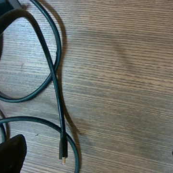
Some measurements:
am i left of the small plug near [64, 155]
no

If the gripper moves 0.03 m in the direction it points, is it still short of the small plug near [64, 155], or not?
yes

